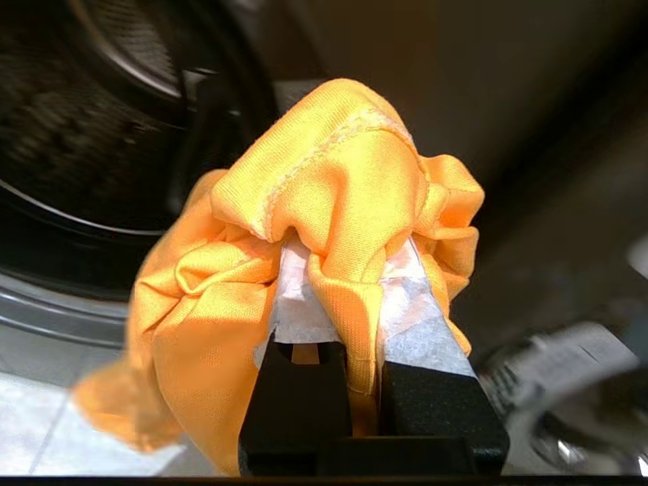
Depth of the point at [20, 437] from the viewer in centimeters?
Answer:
72.7 centimeters.
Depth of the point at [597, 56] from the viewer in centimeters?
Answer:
42.6 centimeters.
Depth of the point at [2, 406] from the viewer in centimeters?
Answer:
73.9 centimeters.
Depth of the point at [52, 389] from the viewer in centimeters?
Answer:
77.4 centimeters.
